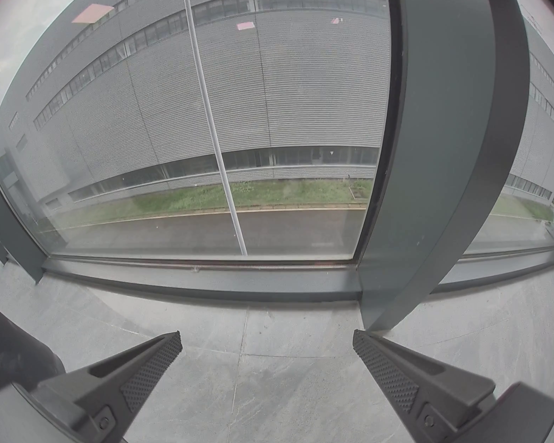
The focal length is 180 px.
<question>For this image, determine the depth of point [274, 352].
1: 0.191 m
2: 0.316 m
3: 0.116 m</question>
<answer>2: 0.316 m</answer>
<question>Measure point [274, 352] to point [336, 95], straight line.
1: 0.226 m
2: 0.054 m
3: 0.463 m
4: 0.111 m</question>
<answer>3: 0.463 m</answer>
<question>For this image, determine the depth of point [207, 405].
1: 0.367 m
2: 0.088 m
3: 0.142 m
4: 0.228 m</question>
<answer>4: 0.228 m</answer>
